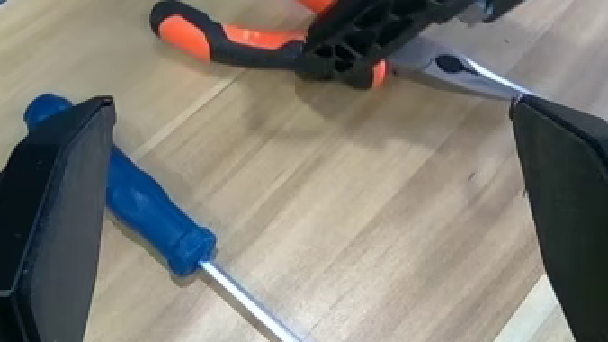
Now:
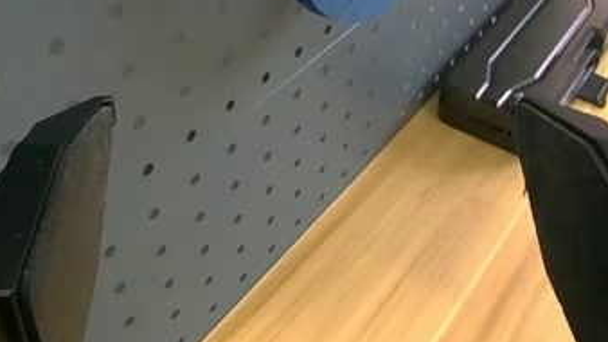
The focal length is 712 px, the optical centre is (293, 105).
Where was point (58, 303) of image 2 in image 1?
on the gripper
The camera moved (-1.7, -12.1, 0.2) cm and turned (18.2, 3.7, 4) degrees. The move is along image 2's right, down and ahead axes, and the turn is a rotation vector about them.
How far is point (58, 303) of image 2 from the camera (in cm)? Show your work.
Same point in image 1: it moves with the camera, so can't triangulate
Depth ≈ 9.3 cm
